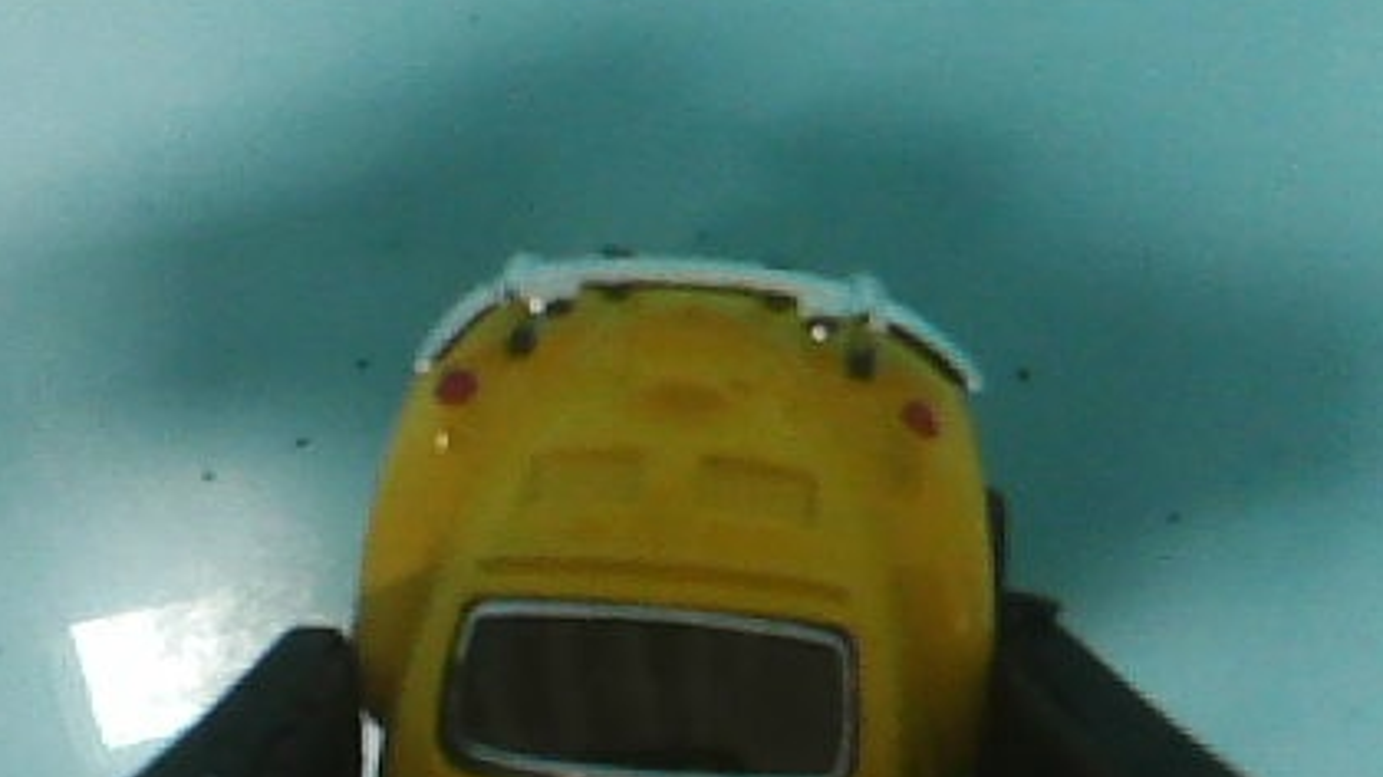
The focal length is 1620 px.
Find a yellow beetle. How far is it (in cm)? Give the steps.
Position in the image: (676, 594)
Opposite edges: (386, 737), (976, 737)
Size in the image = 976 - 386 = 590 px
Actual size ~ 3.9 cm
Distance from the camera = focal length * actual size / size in the image = 1620 * 3.9 / 590 = 10.7 cm
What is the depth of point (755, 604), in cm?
10.2
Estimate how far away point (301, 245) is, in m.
0.15
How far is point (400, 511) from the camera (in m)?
0.11
